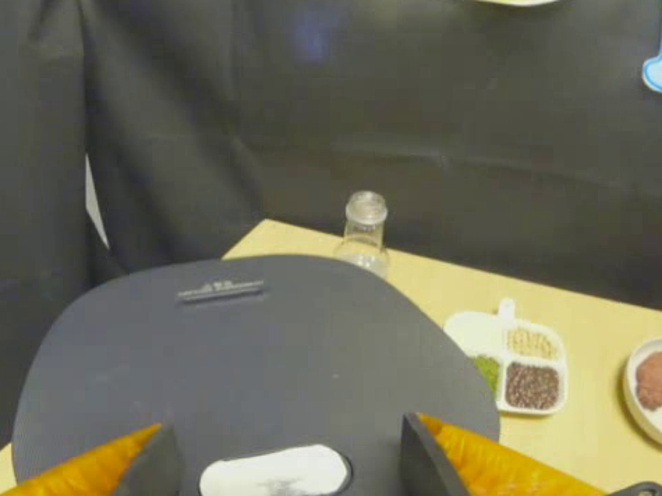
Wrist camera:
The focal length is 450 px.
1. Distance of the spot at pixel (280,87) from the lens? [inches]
27.6 in
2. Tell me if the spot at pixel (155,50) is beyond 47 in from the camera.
no
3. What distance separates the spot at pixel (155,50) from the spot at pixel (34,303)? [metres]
0.592 m
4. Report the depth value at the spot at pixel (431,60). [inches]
24.0 in
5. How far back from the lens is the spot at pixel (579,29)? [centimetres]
51.2 cm
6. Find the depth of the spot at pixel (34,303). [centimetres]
71.6 cm
